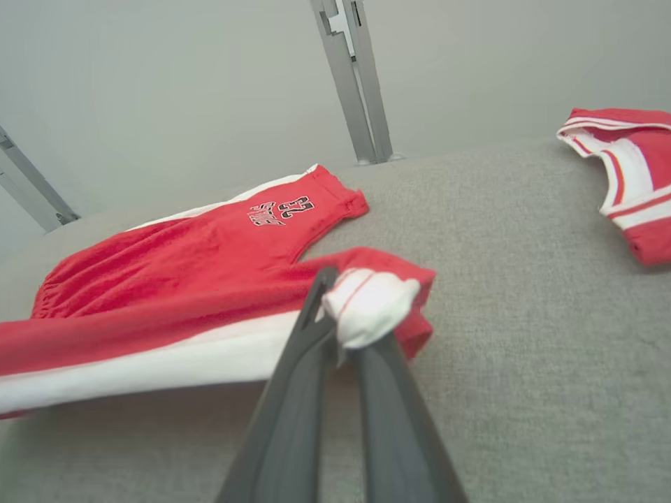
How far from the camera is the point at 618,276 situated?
18.5 cm

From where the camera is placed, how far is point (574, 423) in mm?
142

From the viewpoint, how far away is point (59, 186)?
3.293ft

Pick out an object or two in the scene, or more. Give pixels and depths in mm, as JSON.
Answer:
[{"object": "white hem bunches", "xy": [369, 308], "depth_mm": 78}]

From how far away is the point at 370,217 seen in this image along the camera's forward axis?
29.6 centimetres

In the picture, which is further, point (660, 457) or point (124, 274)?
point (124, 274)

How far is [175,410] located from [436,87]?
60.3 cm

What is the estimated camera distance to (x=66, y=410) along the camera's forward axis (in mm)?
231

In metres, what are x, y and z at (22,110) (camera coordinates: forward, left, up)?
(0.838, 0.804, 0.363)

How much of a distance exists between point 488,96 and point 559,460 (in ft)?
1.927

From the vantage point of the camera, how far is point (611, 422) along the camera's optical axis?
0.138m

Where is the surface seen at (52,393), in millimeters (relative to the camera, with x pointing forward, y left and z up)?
(150, 128, -64)

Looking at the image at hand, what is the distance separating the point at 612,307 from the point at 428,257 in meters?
0.102

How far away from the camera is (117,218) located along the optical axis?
1.641 feet

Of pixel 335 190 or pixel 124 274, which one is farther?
pixel 335 190

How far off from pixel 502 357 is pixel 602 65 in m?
0.576

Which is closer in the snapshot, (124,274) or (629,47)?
(124,274)

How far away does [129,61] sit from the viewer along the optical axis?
69.1 centimetres
